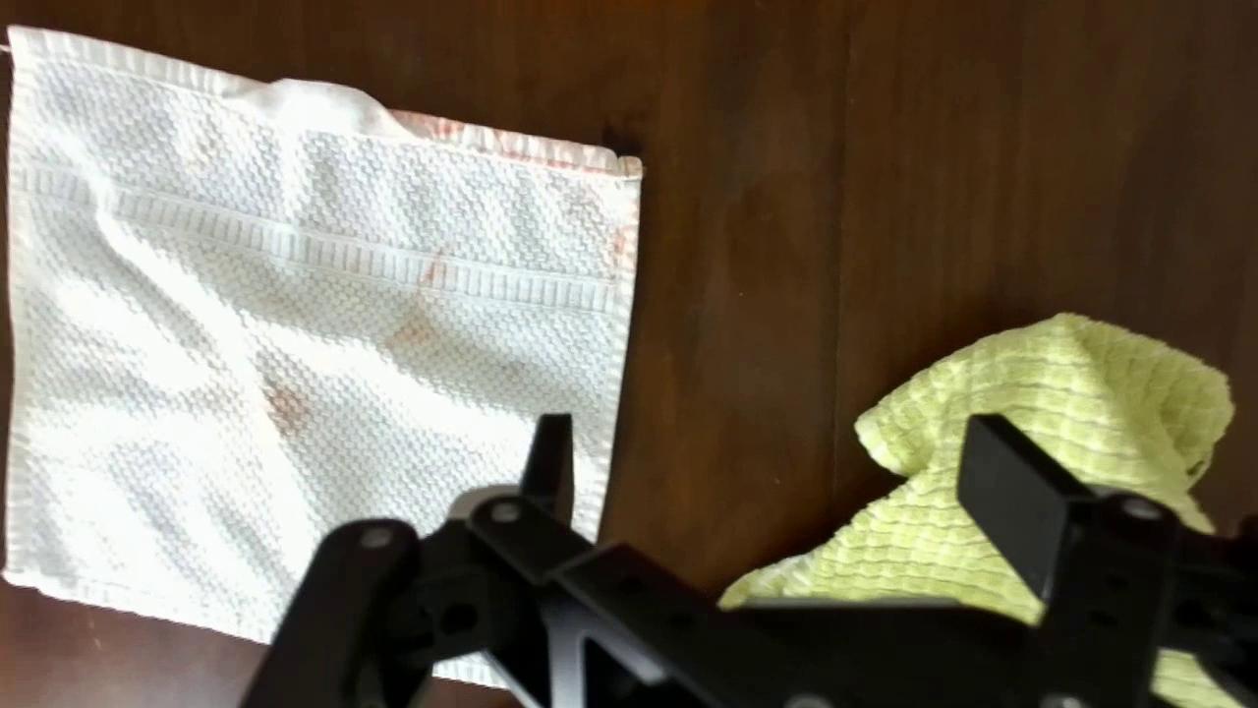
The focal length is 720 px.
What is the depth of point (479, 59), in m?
0.315
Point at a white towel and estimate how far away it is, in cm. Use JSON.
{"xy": [324, 324], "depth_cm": 33.6}
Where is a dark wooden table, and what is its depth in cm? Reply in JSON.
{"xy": [727, 256], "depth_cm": 32.6}
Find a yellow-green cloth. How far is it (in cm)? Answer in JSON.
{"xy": [929, 536], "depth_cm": 28.2}
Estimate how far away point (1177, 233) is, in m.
0.315
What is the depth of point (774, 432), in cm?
33.9
